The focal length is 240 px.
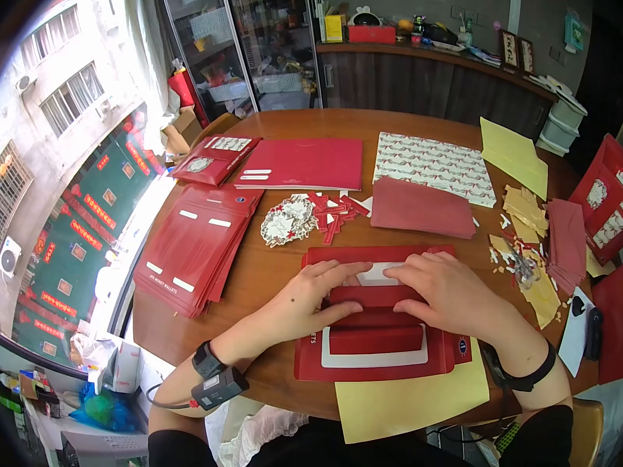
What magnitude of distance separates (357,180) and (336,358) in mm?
325

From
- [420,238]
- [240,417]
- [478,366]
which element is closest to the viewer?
[478,366]

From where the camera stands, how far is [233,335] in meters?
0.264

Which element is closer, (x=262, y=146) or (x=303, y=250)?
(x=303, y=250)

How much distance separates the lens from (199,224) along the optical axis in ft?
1.429

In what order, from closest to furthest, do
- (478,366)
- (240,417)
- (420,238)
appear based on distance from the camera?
(478,366) < (420,238) < (240,417)

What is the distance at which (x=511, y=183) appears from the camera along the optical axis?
15.71 inches

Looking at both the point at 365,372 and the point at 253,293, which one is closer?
the point at 365,372

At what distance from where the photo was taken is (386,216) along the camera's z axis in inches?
15.20

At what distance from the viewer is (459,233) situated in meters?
0.349

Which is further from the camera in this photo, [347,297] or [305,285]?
[347,297]

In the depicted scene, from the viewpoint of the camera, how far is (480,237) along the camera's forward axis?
35.1 centimetres

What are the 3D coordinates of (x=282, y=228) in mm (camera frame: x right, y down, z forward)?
(-50, -8, 413)

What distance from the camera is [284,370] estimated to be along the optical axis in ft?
0.948

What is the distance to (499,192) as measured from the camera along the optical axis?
1.281 ft

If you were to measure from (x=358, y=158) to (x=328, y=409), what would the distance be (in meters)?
0.467

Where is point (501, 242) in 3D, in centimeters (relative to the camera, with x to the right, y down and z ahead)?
(34.2, 1.3, 33.2)

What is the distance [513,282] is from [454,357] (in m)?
0.178

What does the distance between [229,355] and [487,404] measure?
36.3 centimetres

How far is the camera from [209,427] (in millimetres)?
783

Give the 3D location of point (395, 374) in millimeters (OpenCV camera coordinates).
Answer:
(109, 187, 263)

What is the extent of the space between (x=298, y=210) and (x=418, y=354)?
0.311 m

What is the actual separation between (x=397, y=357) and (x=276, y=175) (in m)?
0.399
